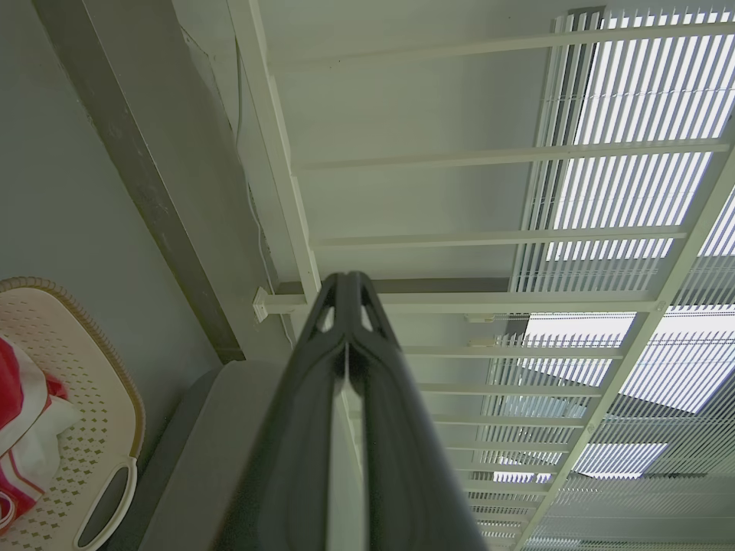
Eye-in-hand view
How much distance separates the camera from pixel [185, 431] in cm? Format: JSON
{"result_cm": 64.8}

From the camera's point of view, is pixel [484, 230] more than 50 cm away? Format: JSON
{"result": true}

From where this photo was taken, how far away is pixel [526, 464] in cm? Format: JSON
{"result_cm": 153.7}

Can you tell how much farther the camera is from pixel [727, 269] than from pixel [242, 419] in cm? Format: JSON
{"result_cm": 46.1}

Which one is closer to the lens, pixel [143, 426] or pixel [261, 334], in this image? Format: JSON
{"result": "pixel [143, 426]"}

